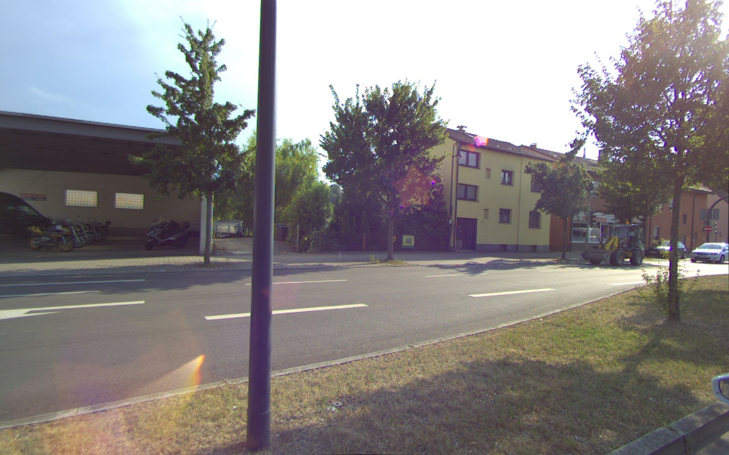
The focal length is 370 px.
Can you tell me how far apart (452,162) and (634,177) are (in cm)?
1872

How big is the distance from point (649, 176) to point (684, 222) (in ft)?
159

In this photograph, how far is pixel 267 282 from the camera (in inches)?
385

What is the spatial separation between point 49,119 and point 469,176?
2216 centimetres

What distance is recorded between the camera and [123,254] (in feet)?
49.1

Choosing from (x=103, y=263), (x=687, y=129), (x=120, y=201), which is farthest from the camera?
(x=120, y=201)

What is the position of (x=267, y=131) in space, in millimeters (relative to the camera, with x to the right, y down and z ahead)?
(-583, -561, 2196)

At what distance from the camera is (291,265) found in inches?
559

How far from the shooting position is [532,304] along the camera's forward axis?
25.3ft

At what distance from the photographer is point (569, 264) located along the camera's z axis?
18.1m

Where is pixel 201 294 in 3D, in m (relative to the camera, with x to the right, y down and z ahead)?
(-3.44, 1.29, 7.77)

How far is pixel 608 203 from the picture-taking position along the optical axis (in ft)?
97.7

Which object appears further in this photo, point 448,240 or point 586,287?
point 448,240

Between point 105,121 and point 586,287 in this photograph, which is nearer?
point 586,287

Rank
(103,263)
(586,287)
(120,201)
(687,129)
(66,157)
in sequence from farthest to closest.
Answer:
(120,201), (66,157), (103,263), (586,287), (687,129)

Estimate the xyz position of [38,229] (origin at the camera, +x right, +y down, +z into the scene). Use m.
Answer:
(-14.15, -0.04, 16.07)

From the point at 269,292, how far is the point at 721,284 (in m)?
12.6

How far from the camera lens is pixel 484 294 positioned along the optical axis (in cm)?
865

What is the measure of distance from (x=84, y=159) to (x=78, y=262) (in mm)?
15655

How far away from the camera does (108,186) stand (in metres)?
31.0

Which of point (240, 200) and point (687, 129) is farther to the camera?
point (240, 200)

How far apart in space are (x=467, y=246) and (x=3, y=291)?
77.3ft

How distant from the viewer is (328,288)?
9.10 metres
